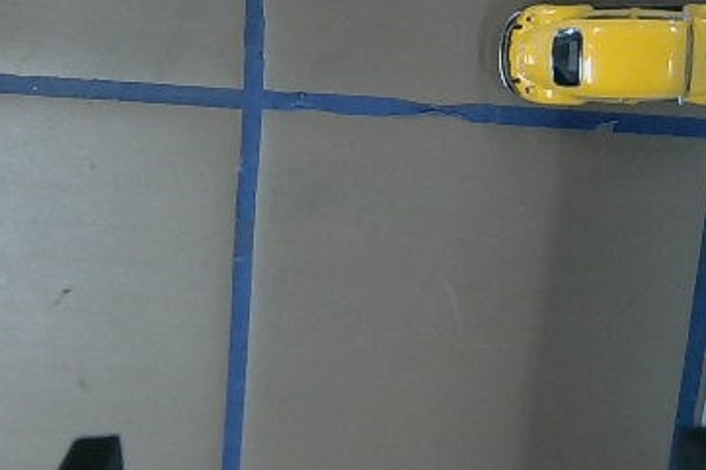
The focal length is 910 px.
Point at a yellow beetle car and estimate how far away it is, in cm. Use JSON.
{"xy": [566, 55], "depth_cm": 42.1}
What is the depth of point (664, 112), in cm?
45.4
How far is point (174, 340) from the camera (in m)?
0.49
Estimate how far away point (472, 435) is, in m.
0.49
